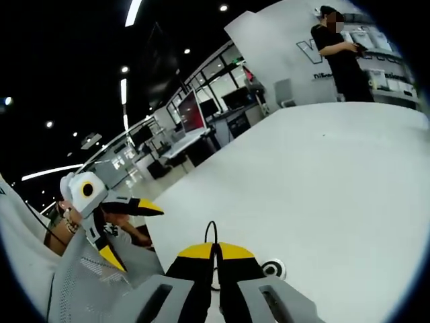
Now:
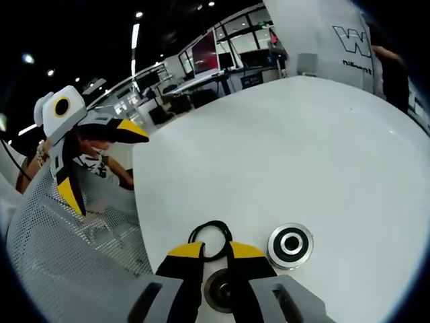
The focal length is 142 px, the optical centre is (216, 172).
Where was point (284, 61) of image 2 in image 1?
[263, 95]
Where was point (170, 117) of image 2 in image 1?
[168, 170]
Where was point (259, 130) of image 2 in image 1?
[247, 186]
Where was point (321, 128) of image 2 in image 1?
[297, 170]
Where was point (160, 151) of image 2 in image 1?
[170, 215]
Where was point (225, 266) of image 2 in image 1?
hidden
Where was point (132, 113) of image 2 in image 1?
[130, 168]
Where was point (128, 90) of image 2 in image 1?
[124, 145]
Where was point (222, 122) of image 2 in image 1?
[217, 183]
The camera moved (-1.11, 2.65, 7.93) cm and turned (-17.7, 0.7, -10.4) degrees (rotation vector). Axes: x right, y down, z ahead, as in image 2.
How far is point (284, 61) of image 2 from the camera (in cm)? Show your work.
Match in image 1: (263, 95)
Lens distortion: too large to triangulate
Depth by eye ≈ 158.2 cm
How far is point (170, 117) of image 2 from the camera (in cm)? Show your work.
Match in image 1: (168, 170)
Lens distortion: too large to triangulate
Depth by eye ≈ 342.6 cm
